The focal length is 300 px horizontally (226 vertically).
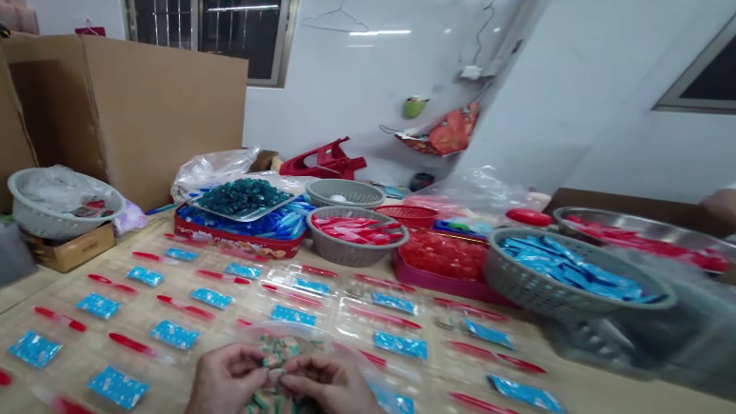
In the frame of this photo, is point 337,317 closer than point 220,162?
Yes

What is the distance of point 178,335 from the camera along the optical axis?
423 millimetres

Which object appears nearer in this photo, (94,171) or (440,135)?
(94,171)

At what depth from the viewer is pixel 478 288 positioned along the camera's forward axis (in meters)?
0.792

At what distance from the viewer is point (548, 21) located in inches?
63.39

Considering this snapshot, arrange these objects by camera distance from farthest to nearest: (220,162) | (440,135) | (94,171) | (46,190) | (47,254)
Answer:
(440,135) → (220,162) → (94,171) → (47,254) → (46,190)

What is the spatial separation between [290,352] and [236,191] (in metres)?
0.479

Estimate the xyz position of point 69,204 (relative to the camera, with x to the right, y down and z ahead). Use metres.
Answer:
(-0.582, -0.001, 0.430)

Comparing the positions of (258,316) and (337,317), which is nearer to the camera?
(258,316)

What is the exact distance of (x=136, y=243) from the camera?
0.599 m

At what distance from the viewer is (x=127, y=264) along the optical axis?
528 millimetres

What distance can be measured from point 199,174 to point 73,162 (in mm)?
352

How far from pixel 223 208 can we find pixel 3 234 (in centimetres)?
46.0

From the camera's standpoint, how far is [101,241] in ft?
1.715

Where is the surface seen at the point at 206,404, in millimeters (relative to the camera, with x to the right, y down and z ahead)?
(-152, 264, 275)

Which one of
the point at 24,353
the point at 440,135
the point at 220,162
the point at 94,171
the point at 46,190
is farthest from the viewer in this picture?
the point at 440,135

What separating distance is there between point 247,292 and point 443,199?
817 millimetres

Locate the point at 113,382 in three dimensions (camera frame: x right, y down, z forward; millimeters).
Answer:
(-325, 325, 322)

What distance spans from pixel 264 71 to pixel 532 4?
4.370 feet

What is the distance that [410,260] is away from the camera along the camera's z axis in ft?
2.643

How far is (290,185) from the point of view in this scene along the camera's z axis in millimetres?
923

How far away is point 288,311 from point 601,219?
1142mm

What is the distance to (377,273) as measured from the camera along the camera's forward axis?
788 millimetres
